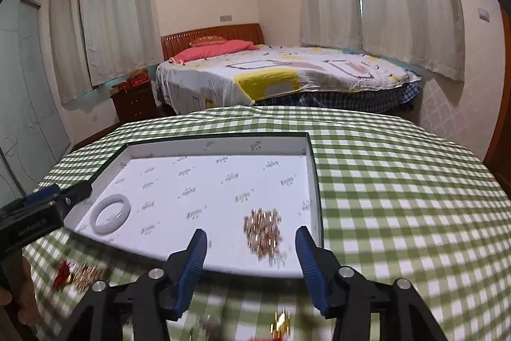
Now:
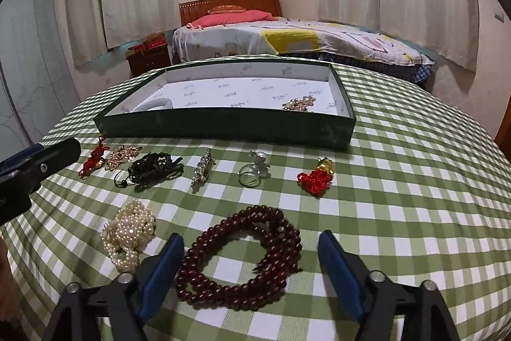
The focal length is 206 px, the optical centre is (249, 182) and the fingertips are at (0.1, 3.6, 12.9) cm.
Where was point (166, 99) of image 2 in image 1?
[124, 196]
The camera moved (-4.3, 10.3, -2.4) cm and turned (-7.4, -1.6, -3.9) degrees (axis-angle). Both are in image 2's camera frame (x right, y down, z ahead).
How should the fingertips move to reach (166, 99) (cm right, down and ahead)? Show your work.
Match in image 1: (124, 196)
Lens distortion: too large to triangulate
Depth by eye: about 27.8 cm
Right of the camera: about -12.7 cm
Down from the camera: about -12.7 cm
From the fingertips = (right, down, depth) - fingertips = (-12.7, -12.7, 27.8) - (0.1, 3.6, 12.9) = (-12.8, -16.3, 14.9) cm
Between the fingers? no
